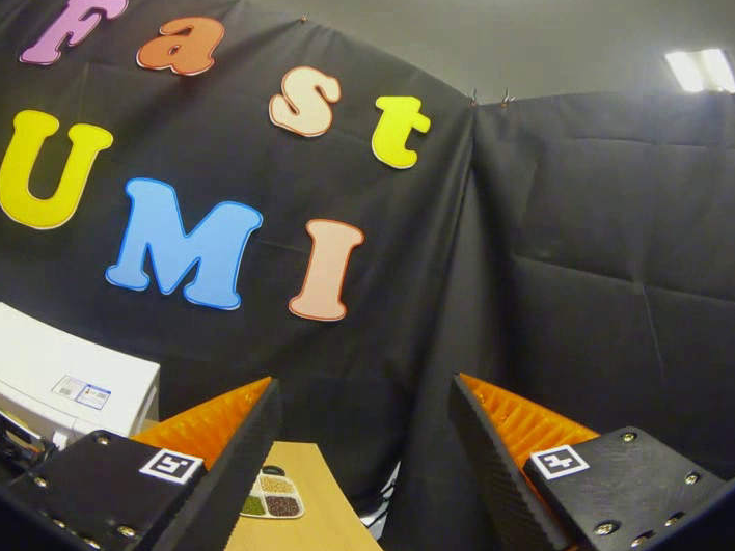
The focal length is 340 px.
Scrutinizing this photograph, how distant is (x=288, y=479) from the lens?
1.879 feet

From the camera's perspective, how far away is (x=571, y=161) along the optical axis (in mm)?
749

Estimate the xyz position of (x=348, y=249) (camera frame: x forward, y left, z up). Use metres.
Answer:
(0.834, 0.048, 0.074)

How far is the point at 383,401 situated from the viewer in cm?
90.4

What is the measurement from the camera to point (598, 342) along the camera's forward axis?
600 millimetres

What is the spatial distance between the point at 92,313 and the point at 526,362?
3.339ft

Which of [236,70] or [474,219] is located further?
[474,219]

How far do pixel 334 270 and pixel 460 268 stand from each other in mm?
344

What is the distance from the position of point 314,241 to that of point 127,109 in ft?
1.953

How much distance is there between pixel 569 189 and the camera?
74.1 cm

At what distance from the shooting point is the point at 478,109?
106.3 centimetres

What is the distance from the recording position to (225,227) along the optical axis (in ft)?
2.232

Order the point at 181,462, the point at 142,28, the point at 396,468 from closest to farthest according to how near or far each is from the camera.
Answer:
the point at 181,462 → the point at 142,28 → the point at 396,468

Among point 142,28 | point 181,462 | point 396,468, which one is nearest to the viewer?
point 181,462

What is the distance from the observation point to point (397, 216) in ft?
2.958

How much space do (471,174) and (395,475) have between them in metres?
1.163

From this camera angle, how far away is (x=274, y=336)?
0.758m

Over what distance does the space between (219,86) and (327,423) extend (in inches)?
40.66

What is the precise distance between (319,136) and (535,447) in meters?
0.853

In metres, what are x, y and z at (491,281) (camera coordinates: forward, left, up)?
(0.856, -0.334, -0.024)

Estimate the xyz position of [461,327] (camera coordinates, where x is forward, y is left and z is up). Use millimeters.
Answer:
(829, -242, -155)

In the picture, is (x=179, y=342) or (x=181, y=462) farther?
(x=179, y=342)
